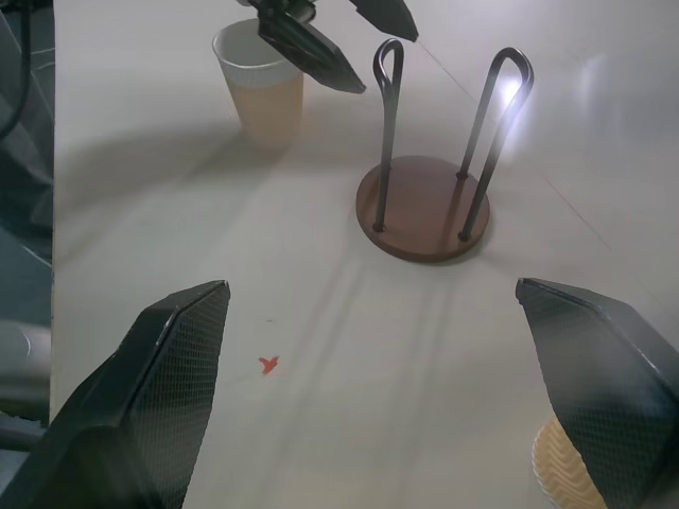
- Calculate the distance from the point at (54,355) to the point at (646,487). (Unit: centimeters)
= 30.2
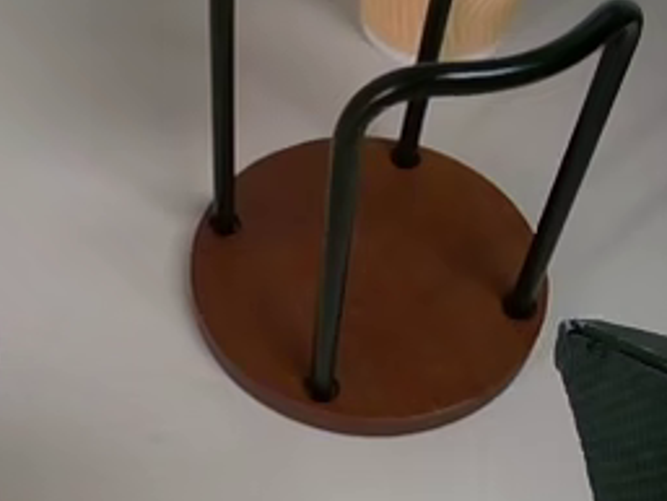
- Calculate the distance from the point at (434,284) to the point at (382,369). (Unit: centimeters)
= 3.3
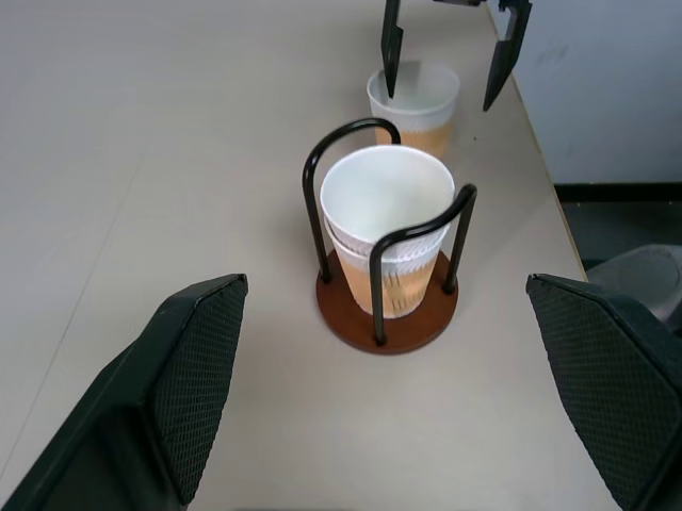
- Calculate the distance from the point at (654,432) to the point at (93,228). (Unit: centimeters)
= 42.5
